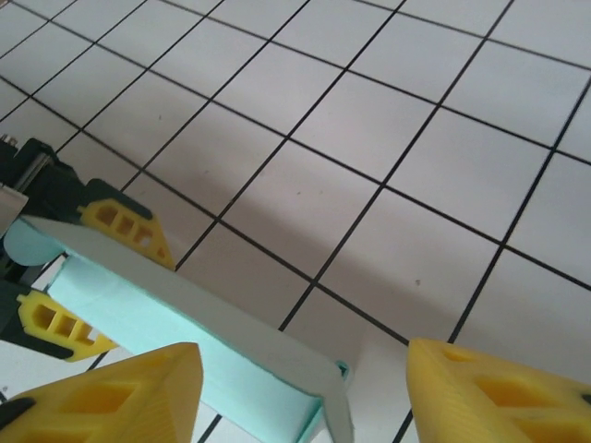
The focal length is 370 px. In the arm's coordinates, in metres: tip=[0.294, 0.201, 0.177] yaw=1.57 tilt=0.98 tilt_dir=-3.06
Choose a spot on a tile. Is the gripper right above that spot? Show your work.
Tile: at (524, 92)
Where the gripper would land: (316, 378)
Gap right in the picture: about 0.186 m
Gap up in the picture: about 0.246 m
Picture right, in the arm's axes = (cos(yaw), sin(yaw)) = (cos(1.57), sin(1.57)) = (0.001, 1.000)
Picture up, in the arm's axes = (-sin(yaw), cos(yaw)) = (-1.000, 0.001)
Move = gap right * picture right + gap up * picture up = 0.186 * (0.001, 1.000) + 0.246 * (-1.000, 0.001) = (-0.246, 0.186) m
Target = tip + move = (0.294, 0.201) + (-0.246, 0.186) = (0.048, 0.387) m
Distance to move = sqrt((-0.246)^2 + 0.186^2) = 0.308 m
Lined up (within 0.02 m)? 0.308 >= 0.02, so no
